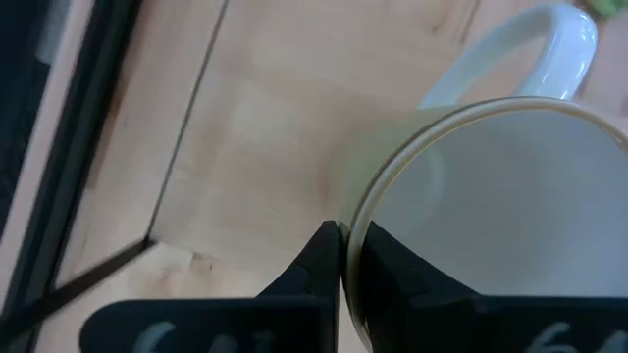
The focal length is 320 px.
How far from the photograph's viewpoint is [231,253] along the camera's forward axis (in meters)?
0.22

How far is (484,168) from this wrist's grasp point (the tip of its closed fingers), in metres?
0.06

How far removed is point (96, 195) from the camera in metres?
0.25

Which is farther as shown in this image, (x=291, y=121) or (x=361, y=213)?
(x=291, y=121)

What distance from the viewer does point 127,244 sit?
9.98 inches

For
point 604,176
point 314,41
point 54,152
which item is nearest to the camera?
point 604,176

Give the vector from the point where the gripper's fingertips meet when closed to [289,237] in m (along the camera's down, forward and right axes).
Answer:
(0.021, 0.113, -0.029)

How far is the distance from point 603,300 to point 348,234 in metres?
0.06

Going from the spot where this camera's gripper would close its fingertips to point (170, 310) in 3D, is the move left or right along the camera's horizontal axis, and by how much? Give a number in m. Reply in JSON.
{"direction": "left", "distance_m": 0.027}

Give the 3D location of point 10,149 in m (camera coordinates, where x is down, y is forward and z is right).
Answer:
(-0.024, 0.244, -0.238)

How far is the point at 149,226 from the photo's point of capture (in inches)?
8.50

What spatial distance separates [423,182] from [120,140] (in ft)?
0.76

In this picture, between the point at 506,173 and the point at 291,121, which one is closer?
the point at 506,173

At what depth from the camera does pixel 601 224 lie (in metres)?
0.12

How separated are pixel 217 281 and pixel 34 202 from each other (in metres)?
0.15

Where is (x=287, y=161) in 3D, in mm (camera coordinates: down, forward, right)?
(-13, 216, -20)

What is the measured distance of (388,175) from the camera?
0.276 ft

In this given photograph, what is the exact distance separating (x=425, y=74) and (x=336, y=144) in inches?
3.06

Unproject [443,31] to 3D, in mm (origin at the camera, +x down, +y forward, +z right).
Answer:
(-121, 258, 103)

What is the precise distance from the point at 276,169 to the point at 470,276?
5.28 inches

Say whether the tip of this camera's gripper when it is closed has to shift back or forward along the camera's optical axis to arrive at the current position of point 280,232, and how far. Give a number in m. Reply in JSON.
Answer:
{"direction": "forward", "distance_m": 0.112}

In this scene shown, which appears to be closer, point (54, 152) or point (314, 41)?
point (314, 41)

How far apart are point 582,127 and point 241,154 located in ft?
0.58

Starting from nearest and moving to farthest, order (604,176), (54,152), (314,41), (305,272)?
(305,272)
(604,176)
(314,41)
(54,152)

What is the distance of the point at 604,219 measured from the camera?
115 mm

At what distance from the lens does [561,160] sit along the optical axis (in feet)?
0.36

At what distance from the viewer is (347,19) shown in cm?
20.8
